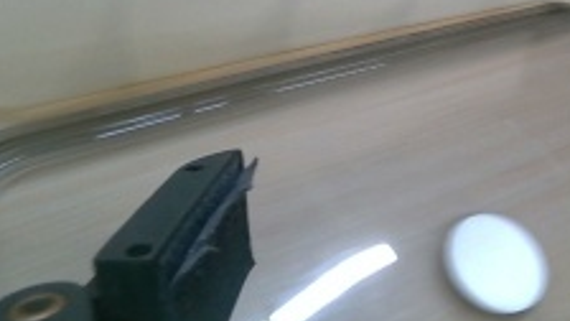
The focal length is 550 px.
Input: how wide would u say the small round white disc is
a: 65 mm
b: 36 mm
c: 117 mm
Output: b
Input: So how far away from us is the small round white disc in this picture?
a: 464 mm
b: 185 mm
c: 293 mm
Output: b
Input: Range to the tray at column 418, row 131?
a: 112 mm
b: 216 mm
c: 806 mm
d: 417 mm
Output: b
